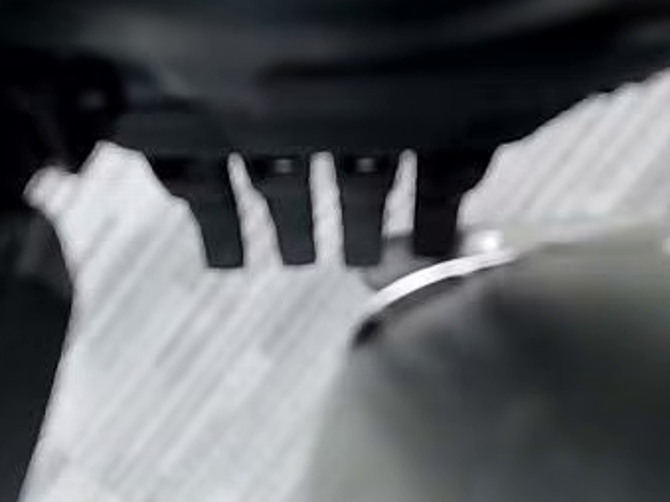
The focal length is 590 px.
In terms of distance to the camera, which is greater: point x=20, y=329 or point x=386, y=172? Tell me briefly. Between point x=20, y=329 and point x=386, y=172, the object deeper in the scene is point x=386, y=172.
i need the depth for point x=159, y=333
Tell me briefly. From where the picture was taken, point x=159, y=333 is about 64.9 centimetres away.
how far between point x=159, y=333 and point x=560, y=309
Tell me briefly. In the real scene, point x=159, y=333 and point x=560, y=309 are separated by 57.5 centimetres, point to point.
